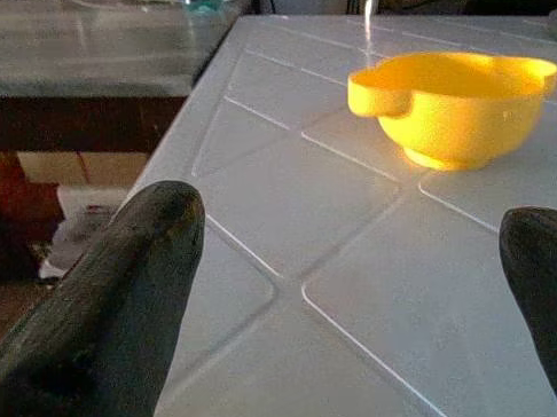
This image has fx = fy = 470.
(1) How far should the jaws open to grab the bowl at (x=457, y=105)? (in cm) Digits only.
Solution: 10.9
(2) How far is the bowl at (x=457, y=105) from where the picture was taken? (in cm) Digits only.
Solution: 24.9
